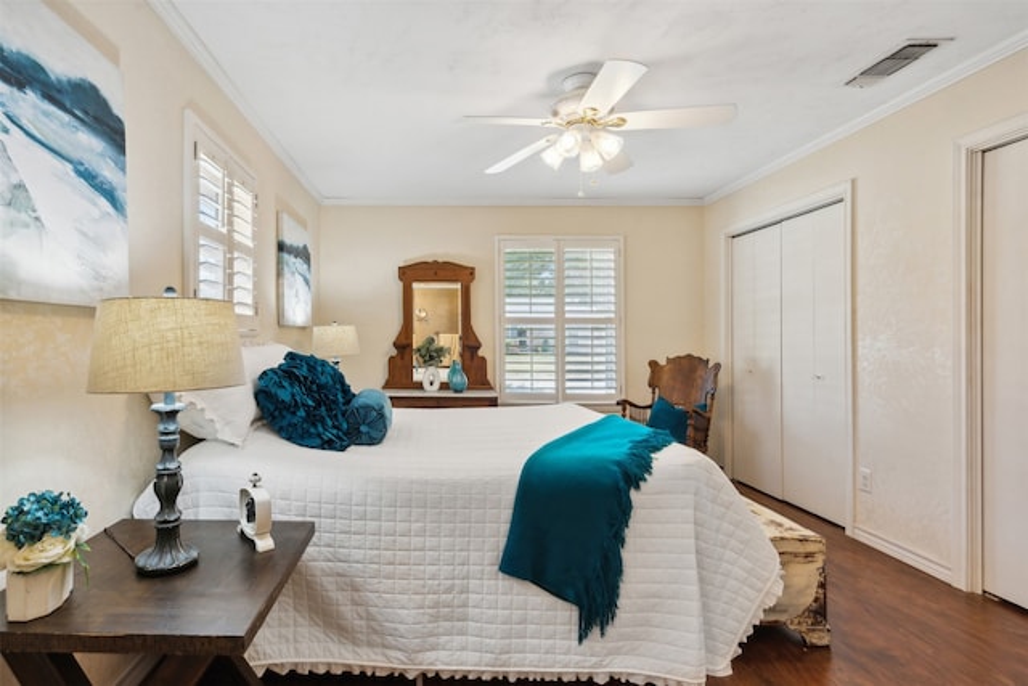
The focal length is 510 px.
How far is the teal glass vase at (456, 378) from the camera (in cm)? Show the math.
Edge pixels: (454, 359), (459, 393)
Actual size ≈ 28.1 cm
Size in the image = √((459 − 454)² + (393 − 359)²) = 34 px
Depth = focal length × actual size / size in the image = 510 × 28.1 / 34 = 421.5 cm
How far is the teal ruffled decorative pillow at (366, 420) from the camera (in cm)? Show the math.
Edge pixels: (369, 388), (369, 445)
Actual size ≈ 23.8 cm
Size in the image = 445 − 388 = 57 px
Depth = focal length × actual size / size in the image = 510 × 23.8 / 57 = 212.9 cm
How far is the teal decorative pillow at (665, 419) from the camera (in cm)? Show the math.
Edge pixels: (650, 408), (688, 429)
Actual size ≈ 28.6 cm
Size in the image = √((688 − 650)² + (429 − 408)²) = 43 px
Depth = focal length × actual size / size in the image = 510 × 28.6 / 43 = 339.2 cm
